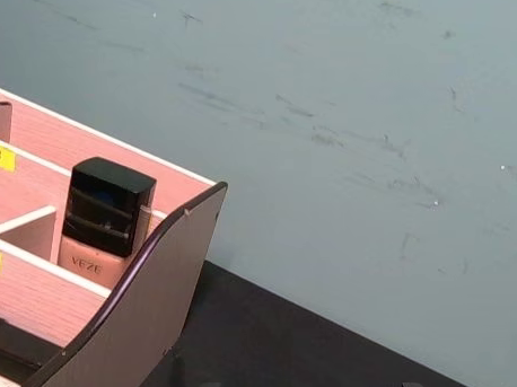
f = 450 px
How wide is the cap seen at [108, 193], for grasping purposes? 4.1 cm
